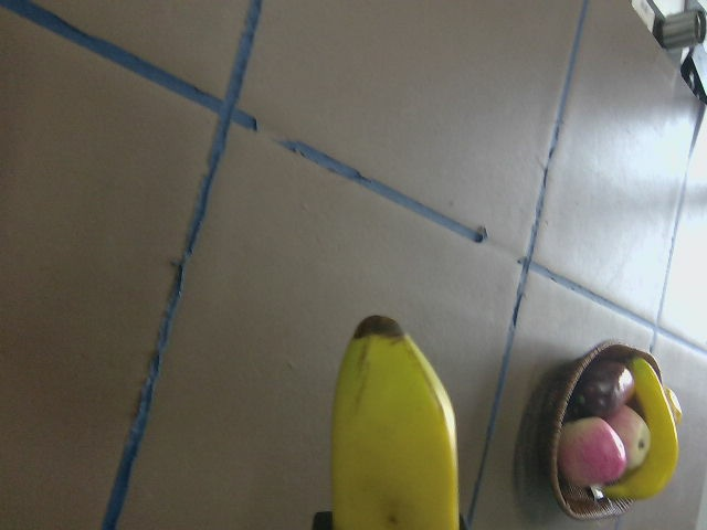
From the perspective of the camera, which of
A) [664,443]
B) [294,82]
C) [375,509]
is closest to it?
[375,509]

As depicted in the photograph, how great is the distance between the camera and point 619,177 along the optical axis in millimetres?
729

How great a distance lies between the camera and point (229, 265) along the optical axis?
37.3cm

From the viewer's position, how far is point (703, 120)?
91.3 cm

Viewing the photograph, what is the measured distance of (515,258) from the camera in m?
0.590

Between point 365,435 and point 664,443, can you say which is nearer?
point 365,435

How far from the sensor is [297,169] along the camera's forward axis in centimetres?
40.2

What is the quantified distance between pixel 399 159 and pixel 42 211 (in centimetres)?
28.7

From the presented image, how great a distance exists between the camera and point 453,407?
0.543 metres

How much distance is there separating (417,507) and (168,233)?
27.2cm

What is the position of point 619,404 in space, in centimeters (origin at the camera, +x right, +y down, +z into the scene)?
(33.5, 17.3, 64.9)

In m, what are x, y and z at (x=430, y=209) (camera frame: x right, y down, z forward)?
(0.074, -0.057, 0.498)

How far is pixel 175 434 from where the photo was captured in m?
0.358

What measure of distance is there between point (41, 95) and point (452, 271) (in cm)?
37.7

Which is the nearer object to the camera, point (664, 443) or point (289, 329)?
point (289, 329)

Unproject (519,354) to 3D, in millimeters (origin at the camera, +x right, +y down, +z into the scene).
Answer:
(197, 103, 610)

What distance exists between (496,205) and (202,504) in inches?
15.90

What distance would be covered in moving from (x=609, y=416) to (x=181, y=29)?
635mm

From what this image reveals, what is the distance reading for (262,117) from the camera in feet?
1.244

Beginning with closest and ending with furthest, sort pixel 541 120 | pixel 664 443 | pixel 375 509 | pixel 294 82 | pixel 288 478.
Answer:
pixel 375 509
pixel 294 82
pixel 288 478
pixel 541 120
pixel 664 443

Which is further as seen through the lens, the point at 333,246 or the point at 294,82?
the point at 333,246

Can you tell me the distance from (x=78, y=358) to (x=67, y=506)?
0.307 feet

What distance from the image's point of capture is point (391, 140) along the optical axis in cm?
45.9
